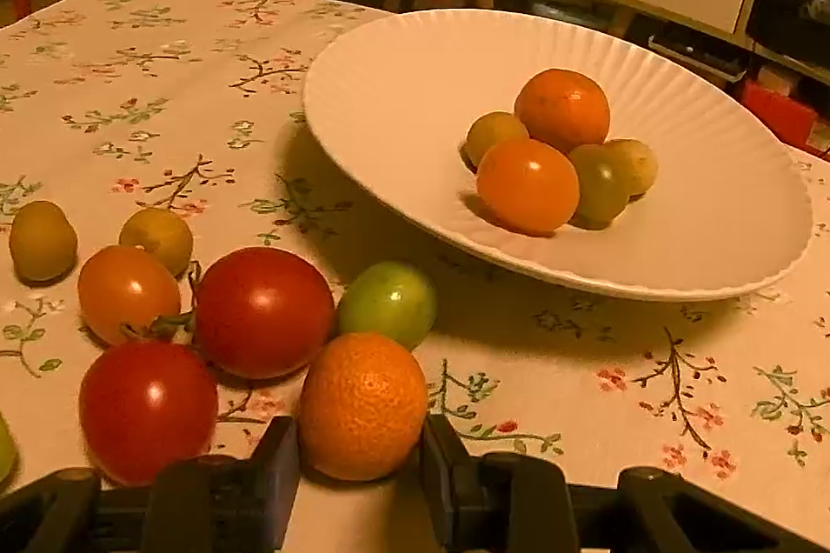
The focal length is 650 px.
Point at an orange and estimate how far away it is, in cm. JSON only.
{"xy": [361, 411], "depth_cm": 13.9}
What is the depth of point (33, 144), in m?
0.276
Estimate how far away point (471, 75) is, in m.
0.296
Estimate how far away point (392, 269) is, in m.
0.190
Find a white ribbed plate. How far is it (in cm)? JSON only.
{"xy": [395, 97], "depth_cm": 26.8}
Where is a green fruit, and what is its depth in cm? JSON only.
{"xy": [389, 301], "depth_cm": 18.5}
